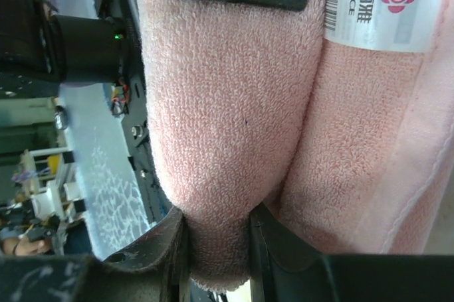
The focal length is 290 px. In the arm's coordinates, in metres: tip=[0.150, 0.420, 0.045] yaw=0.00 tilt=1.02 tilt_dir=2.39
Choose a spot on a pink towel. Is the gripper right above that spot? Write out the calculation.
Pink towel: pixel (304, 122)
Where the gripper would land: (269, 187)
Offset right in the picture ≈ 0.040 m
Offset up in the picture ≈ 0.044 m
Picture right, in the arm's axes = (cos(yaw), sin(yaw)) = (cos(0.00), sin(0.00)) = (1.000, 0.000)
Picture up, in the arm's axes = (-sin(yaw), cos(yaw)) = (0.000, 1.000)
Move = offset right · picture right + offset up · picture up = 0.040 · (1.000, 0.000) + 0.044 · (0.000, 1.000) = (0.040, 0.044) m
Target = tip + move = (0.150, 0.420) + (0.040, 0.044) = (0.190, 0.464) m
Distance to move = √(0.040² + 0.044²) = 0.059 m
Lined up (within 0.02 m)? 0.059 ≥ 0.02, so no
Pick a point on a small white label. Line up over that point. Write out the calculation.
Small white label: pixel (402, 33)
Where the gripper would land: (269, 187)
Offset right in the picture ≈ 0.070 m
Offset up in the picture ≈ 0.074 m
Picture right, in the arm's axes = (cos(yaw), sin(yaw)) = (cos(0.00), sin(0.00)) = (1.000, 0.000)
Picture up, in the arm's axes = (-sin(yaw), cos(yaw)) = (0.000, 1.000)
Move = offset right · picture right + offset up · picture up = 0.070 · (1.000, 0.000) + 0.074 · (0.000, 1.000) = (0.070, 0.074) m
Target = tip + move = (0.150, 0.420) + (0.070, 0.074) = (0.220, 0.494) m
Distance to move = √(0.070² + 0.074²) = 0.102 m
Lined up before moving (within 0.02 m)? 0.102 ≥ 0.02, so no
